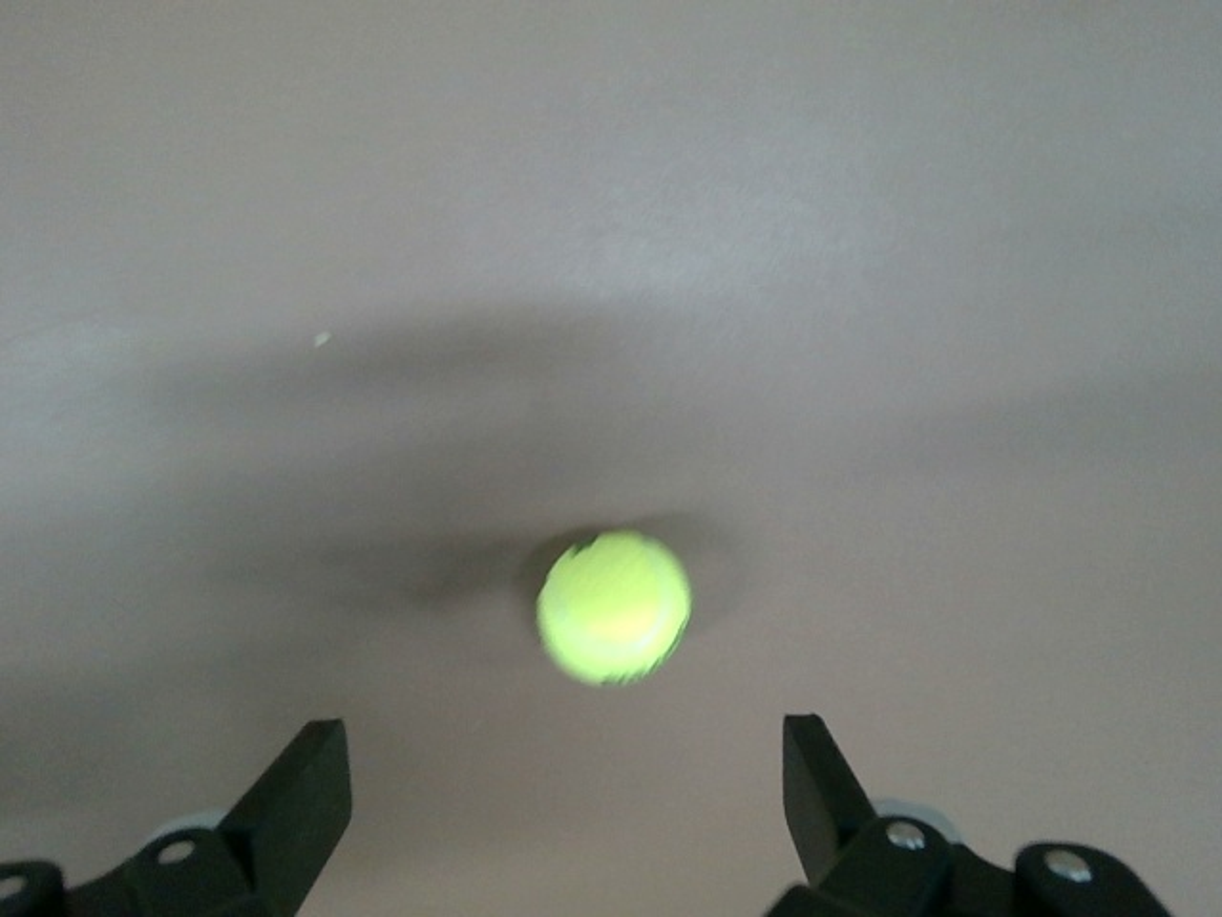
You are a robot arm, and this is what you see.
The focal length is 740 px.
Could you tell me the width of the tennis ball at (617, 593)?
About 0.066 m.
